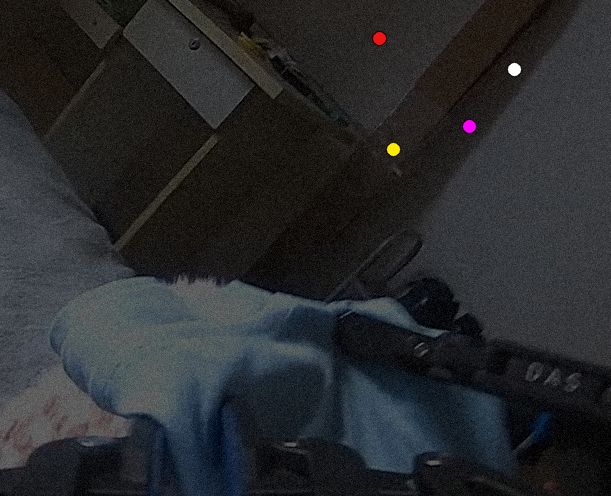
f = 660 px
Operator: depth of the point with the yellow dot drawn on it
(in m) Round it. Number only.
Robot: 1.3
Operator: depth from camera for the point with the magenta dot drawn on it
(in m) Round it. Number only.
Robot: 1.3
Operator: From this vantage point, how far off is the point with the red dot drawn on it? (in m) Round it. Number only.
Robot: 1.4
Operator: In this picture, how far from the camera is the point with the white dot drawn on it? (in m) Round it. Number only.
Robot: 1.3
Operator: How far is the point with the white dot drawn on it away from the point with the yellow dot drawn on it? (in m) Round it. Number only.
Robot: 0.3
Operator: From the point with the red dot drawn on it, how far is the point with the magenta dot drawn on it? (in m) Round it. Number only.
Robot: 0.3
